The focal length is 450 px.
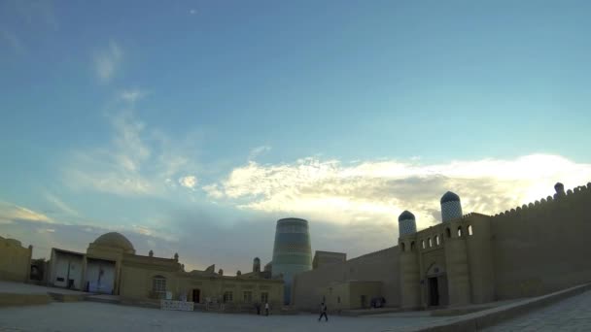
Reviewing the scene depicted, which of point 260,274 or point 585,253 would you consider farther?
point 260,274

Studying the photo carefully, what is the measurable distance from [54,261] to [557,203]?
31999 mm

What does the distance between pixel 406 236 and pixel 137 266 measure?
2031cm

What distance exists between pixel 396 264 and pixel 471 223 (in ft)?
32.3

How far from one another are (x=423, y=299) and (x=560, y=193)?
11636mm

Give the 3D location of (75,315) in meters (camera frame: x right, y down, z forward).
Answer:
(-7.79, 5.31, 16.00)

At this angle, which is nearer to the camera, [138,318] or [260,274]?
[138,318]

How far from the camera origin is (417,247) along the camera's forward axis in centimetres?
3058

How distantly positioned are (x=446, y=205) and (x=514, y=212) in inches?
198

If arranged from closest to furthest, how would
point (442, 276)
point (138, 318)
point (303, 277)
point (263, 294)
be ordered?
point (138, 318), point (442, 276), point (263, 294), point (303, 277)

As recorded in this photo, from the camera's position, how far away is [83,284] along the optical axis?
33.6 metres

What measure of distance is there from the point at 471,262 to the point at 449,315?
6705 millimetres

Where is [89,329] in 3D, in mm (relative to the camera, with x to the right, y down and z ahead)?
(-5456, 4347, 12000)

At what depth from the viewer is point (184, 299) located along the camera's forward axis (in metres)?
35.0

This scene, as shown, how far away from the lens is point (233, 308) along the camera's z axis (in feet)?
101

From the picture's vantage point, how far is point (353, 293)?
3372 cm

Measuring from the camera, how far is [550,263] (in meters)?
21.0

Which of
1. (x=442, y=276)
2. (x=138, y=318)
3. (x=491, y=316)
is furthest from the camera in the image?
(x=442, y=276)

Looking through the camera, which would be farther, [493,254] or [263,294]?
[263,294]

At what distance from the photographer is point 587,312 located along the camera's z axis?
816cm

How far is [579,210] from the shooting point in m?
20.1

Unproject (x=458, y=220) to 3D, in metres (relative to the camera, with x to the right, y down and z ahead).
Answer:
(9.41, 3.18, 26.14)

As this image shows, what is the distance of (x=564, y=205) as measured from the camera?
68.5 feet
